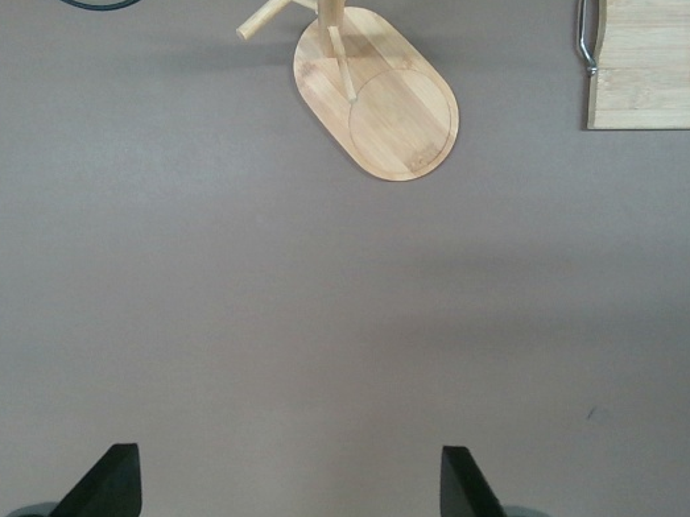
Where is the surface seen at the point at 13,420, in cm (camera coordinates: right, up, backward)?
(-44.0, -21.5, -64.6)

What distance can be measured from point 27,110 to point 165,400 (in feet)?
1.299

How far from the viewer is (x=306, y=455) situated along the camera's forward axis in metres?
0.667

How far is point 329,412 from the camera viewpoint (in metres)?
0.660

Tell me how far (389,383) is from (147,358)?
1.035 feet

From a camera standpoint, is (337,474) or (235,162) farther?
(337,474)

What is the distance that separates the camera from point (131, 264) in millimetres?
628

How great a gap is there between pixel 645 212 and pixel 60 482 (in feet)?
2.746

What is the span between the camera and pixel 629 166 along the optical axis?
0.637m

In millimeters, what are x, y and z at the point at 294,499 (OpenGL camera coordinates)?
(-68, -326, -674)

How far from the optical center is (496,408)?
668 millimetres

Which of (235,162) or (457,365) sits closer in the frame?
(235,162)

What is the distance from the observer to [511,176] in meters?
0.633

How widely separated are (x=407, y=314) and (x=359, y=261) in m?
0.090

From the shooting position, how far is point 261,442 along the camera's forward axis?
662 millimetres

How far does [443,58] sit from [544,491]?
0.574 m

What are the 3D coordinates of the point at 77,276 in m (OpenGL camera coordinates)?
(-0.338, -0.022, -0.627)

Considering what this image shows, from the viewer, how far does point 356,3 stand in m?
0.602

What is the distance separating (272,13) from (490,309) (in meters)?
0.440

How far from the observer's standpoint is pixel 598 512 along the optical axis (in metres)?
0.691
